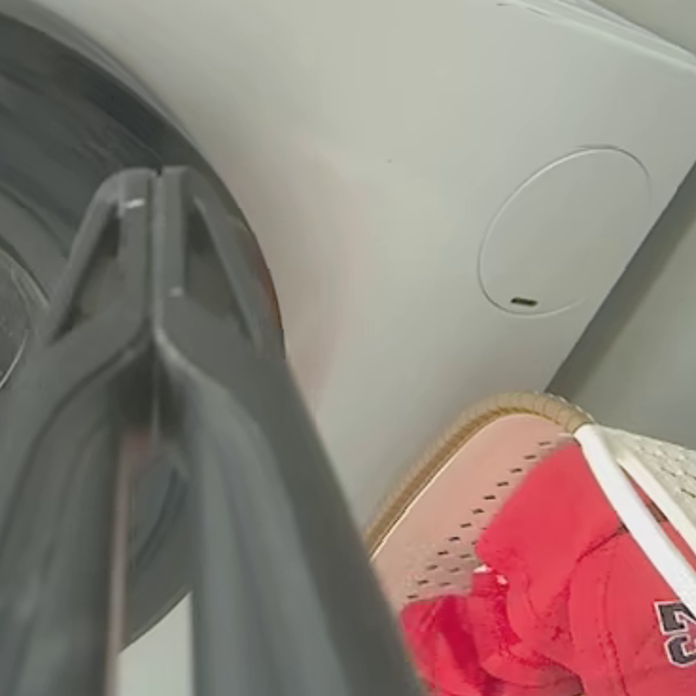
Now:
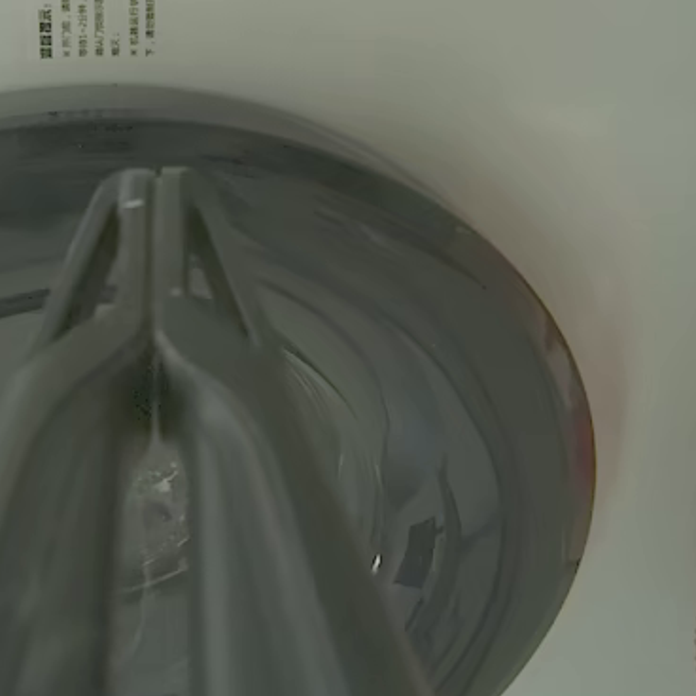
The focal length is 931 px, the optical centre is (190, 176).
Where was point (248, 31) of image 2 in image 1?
out of view
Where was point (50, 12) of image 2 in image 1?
out of view
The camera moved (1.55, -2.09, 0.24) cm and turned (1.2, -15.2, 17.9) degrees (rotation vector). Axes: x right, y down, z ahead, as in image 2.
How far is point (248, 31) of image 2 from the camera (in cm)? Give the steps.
Same point in image 1: out of view, so can't triangulate
Estimated depth ~ 39.3 cm
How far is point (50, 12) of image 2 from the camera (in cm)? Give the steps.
Same point in image 1: out of view, so can't triangulate
Estimated depth ~ 37.7 cm
